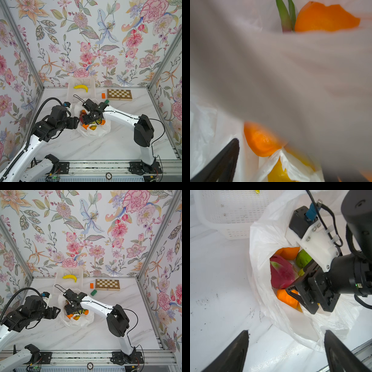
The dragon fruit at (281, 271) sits 195 mm from the gripper's fingertips.
